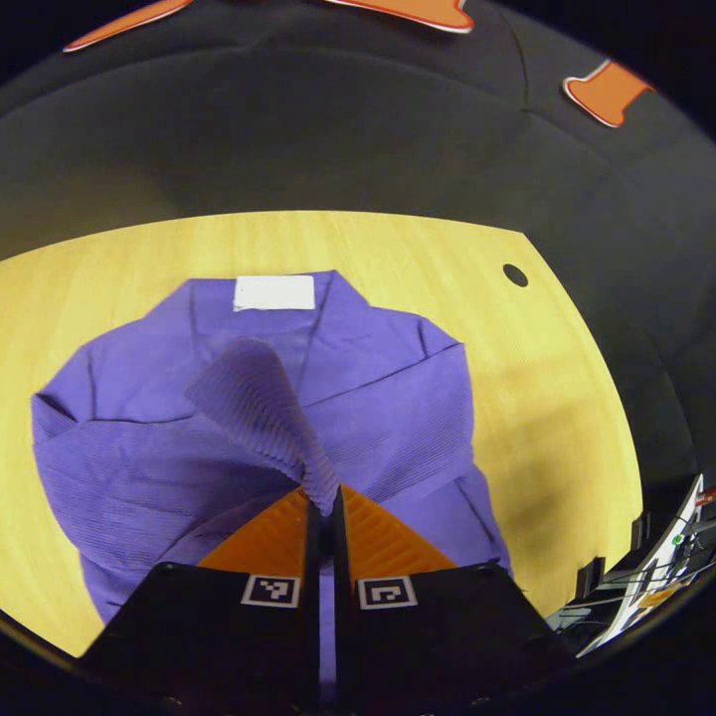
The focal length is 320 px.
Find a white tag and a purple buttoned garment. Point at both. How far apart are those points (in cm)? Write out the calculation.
White tag: pixel (266, 291), depth ≈ 35.9 cm
Purple buttoned garment: pixel (163, 465), depth ≈ 23.6 cm
Offset in the image plane ≈ 20.7 cm
Depth offset = 35.9 - 23.6 = 12.3 cm
Straight-line distance = √(offset in the image plane² + depth offset²) = √(20.7² + 12.3²) = 24.1 cm
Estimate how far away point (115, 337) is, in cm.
30.1
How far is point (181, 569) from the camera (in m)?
0.065
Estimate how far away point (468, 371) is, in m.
0.333
